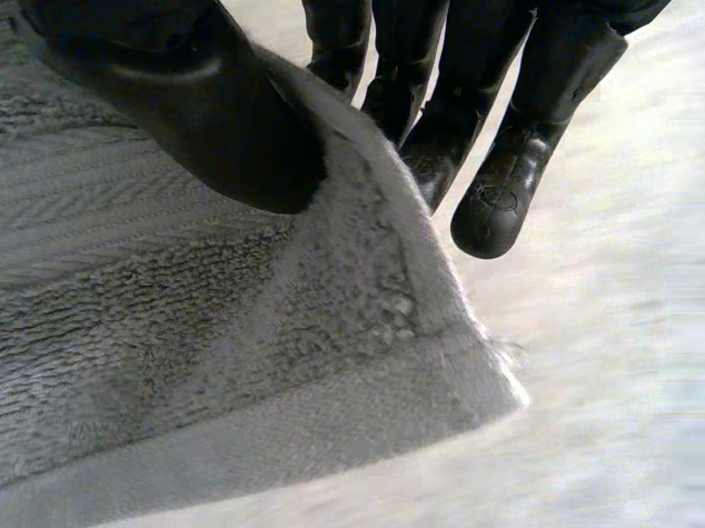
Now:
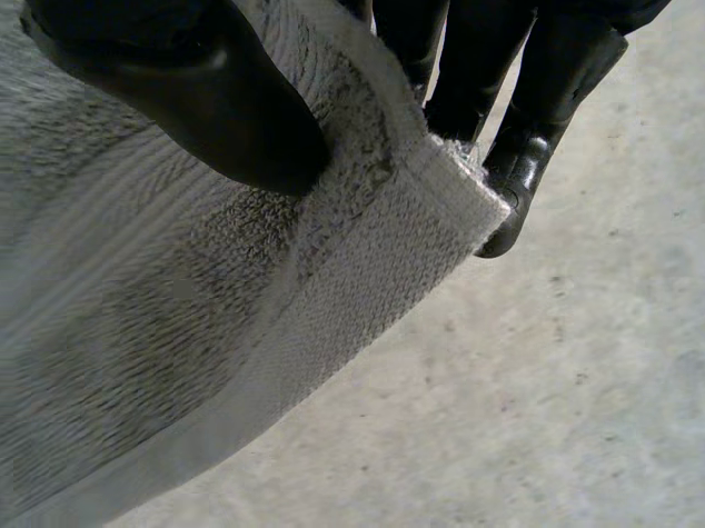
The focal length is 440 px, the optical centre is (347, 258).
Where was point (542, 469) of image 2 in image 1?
[614, 514]
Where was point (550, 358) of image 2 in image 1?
[630, 393]
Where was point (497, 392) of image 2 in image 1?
[569, 426]
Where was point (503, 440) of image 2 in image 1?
[573, 479]
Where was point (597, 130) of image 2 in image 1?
[696, 145]
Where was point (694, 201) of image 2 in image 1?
out of view
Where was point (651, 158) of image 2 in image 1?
out of view
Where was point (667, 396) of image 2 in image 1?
out of view
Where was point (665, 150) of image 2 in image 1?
out of view
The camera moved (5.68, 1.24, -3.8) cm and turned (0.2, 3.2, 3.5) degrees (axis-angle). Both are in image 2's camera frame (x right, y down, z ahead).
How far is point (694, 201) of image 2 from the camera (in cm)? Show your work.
Same point in image 1: out of view, so can't triangulate
Depth by eye ≈ 68.3 cm
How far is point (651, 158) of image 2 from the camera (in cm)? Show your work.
Same point in image 1: out of view, so can't triangulate
Depth by eye ≈ 67.5 cm
